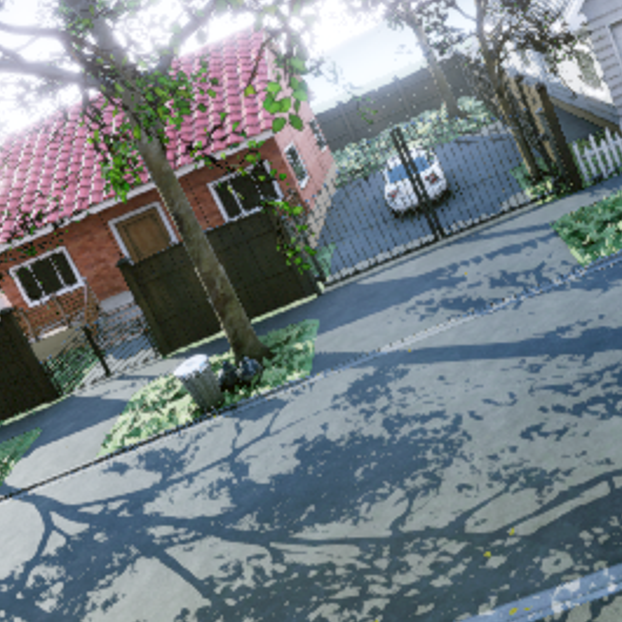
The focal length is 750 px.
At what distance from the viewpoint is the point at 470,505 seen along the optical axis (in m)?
8.85

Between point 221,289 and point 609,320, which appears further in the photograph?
point 221,289

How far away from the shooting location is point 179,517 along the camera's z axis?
38.9ft

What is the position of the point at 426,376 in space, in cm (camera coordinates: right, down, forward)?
(187, 98, 1218)

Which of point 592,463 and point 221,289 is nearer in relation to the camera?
point 592,463

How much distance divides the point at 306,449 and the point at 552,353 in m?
3.95

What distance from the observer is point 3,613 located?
11.8 m

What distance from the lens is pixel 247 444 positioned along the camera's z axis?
42.6ft

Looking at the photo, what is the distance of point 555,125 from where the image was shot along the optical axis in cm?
1603

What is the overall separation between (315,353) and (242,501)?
4336mm

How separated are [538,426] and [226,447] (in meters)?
5.70

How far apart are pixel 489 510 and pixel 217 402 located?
742 centimetres

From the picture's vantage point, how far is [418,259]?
1730cm

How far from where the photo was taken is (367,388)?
42.0ft

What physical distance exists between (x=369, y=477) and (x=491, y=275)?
5758 mm

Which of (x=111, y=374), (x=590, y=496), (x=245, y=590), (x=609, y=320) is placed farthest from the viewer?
(x=111, y=374)

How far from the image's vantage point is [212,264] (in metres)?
15.4

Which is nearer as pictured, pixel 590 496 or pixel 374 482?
pixel 590 496

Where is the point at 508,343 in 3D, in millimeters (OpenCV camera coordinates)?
(3142, 474, 11863)

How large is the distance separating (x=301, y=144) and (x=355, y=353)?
13.8m

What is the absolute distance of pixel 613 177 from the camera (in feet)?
53.6

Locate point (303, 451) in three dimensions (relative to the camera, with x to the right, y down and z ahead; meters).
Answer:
(-0.05, 2.02, 11.85)

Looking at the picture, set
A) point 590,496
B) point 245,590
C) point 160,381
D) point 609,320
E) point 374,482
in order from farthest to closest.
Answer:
point 160,381, point 609,320, point 374,482, point 245,590, point 590,496
